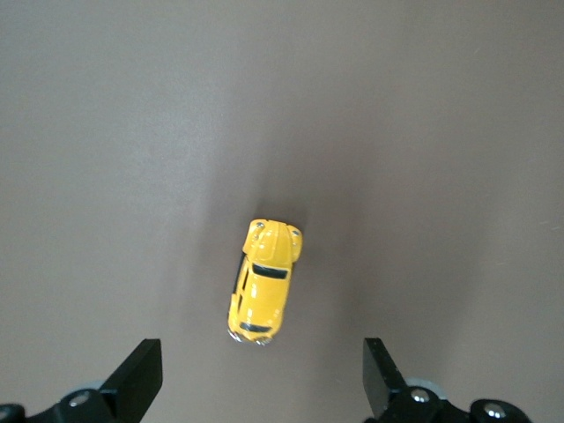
Estimate the camera's range to point (468, 167). Give it in metres.

0.325 m

Quick one: depth of point (383, 351) in metres?

0.135 m

Compute the depth of point (509, 79) in camera coordinates. Give it in metres.

0.320 m

Tell me the distance from the viewpoint to point (133, 168). Give it in metres.

0.281 m

how far away is point (299, 104) from the camera in this shot
Give it in metres.

0.295 m

At what distance from the camera does point (186, 367) appear in metres?

0.310 m

